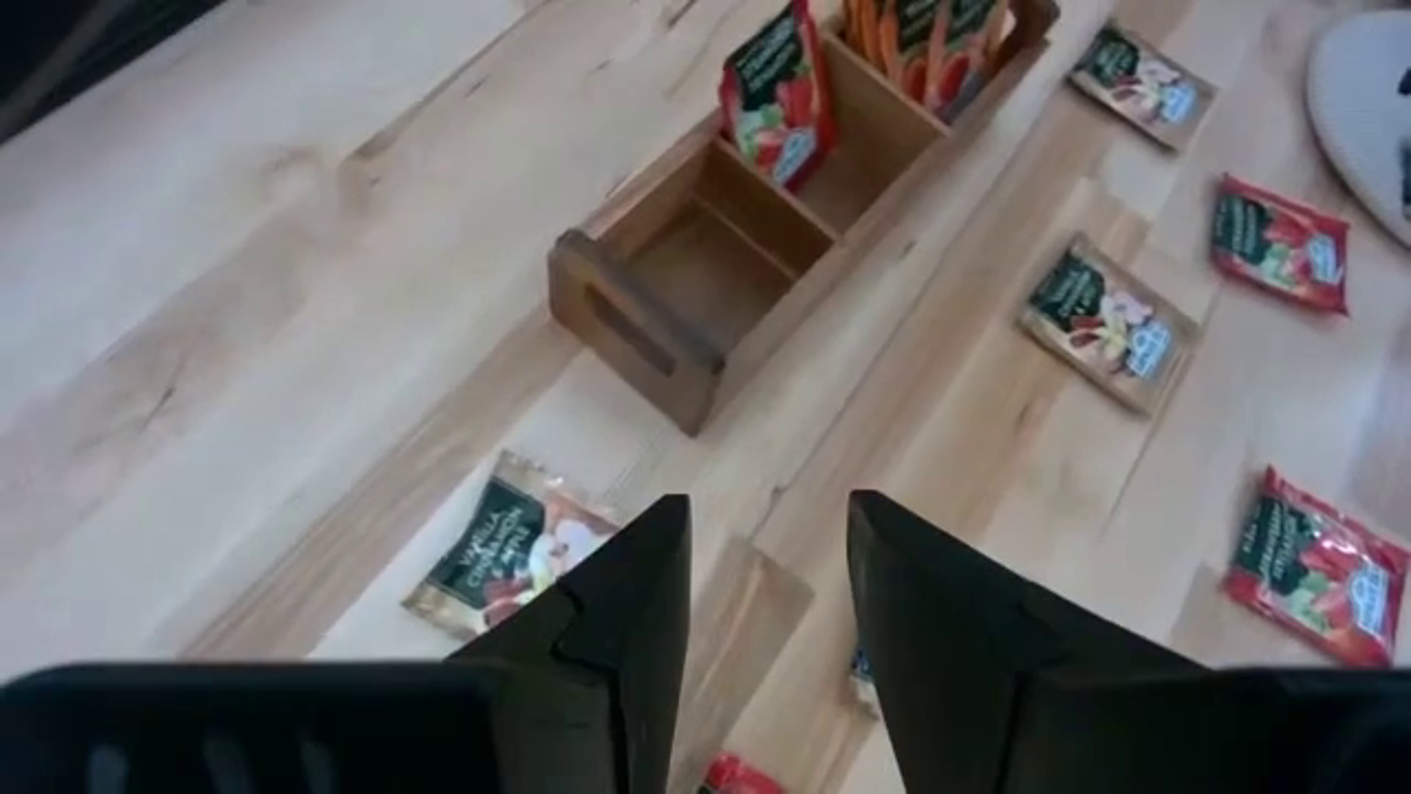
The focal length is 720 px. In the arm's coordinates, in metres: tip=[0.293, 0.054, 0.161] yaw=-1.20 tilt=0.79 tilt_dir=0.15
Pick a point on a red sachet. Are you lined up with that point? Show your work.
Red sachet: pixel (1315, 574)
Where the gripper would land, going straight down: (644, 641)
Offset right in the picture ≈ 0.290 m
Offset up in the picture ≈ 0.031 m
Picture right, in the arm's axes = (cos(yaw), sin(yaw)) = (cos(-1.20), sin(-1.20)) = (0.362, -0.932)
Picture up, in the arm's axes = (-sin(yaw), cos(yaw)) = (0.932, 0.362)
Move = offset right · picture right + offset up · picture up = 0.290 · (0.362, -0.932) + 0.031 · (0.932, 0.362) = (0.134, -0.259) m
Goal = tip + move = (0.293, 0.054) + (0.134, -0.259) = (0.427, -0.205) m
Length of the move = √(0.134² + (-0.259)²) = 0.292 m
Lined up (within 0.02 m)? 0.292 ≥ 0.02, so no
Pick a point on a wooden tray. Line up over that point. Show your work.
Wooden tray: pixel (708, 256)
Where the gripper would land, going straight down: (644, 641)
Offset right in the picture ≈ 0.020 m
Offset up in the picture ≈ 0.155 m
Picture right, in the arm's axes = (cos(yaw), sin(yaw)) = (cos(-1.20), sin(-1.20)) = (0.362, -0.932)
Picture up, in the arm's axes = (-sin(yaw), cos(yaw)) = (0.932, 0.362)
Move = offset right · picture right + offset up · picture up = 0.020 · (0.362, -0.932) + 0.155 · (0.932, 0.362) = (0.152, 0.037) m
Goal = tip + move = (0.293, 0.054) + (0.152, 0.037) = (0.445, 0.091) m
Length of the move = √(0.152² + 0.037²) = 0.156 m
Lined up before the move (within 0.02 m)? 0.156 ≥ 0.02, so no
